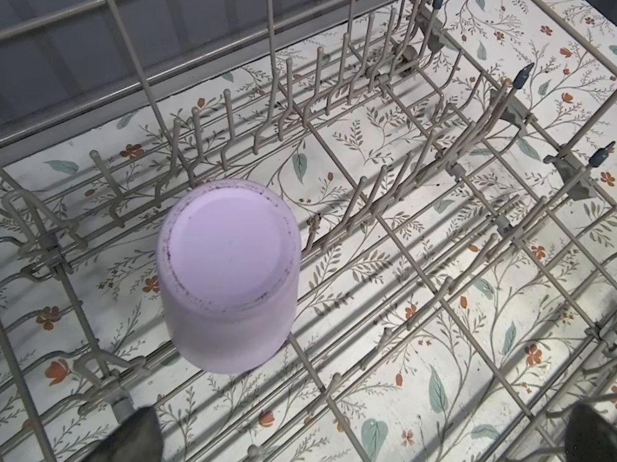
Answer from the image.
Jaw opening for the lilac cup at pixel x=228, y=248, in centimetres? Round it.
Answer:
6
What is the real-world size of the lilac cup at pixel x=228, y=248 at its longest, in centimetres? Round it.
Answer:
9
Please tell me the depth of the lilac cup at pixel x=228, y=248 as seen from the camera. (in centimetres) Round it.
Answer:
18
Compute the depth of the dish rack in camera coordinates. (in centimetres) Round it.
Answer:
46
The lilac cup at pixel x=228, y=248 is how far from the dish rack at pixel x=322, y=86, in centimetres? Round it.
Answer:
31
